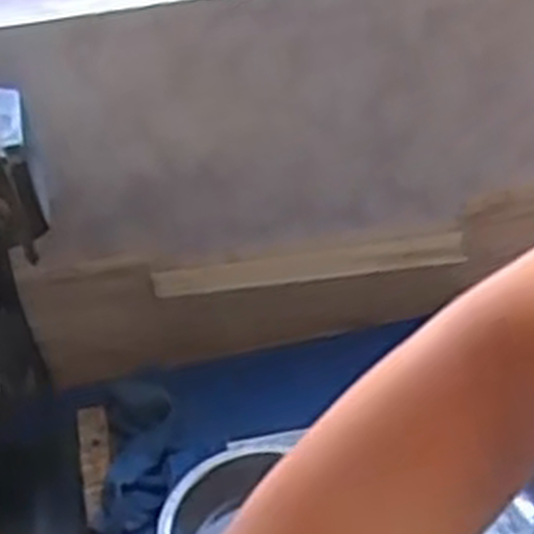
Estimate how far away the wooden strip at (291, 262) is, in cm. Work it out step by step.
Edge pixels: (152, 284), (462, 246)
Actual size ≈ 34.3 cm
Size in the image = √((462 − 152)² + (284 − 246)²) = 312 px
Focal length ≈ 1080 px
Distance from the camera = focal length × actual size / size in the image = 1080 × 34.3 / 312 = 118.7 cm
